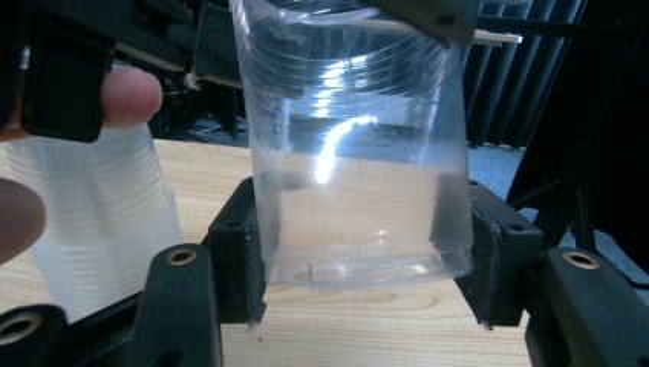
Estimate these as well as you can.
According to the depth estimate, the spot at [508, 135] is 218cm from the camera.
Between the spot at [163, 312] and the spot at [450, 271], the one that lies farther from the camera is the spot at [450, 271].
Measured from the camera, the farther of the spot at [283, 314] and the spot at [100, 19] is the spot at [283, 314].
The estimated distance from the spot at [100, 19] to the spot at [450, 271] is 11cm.
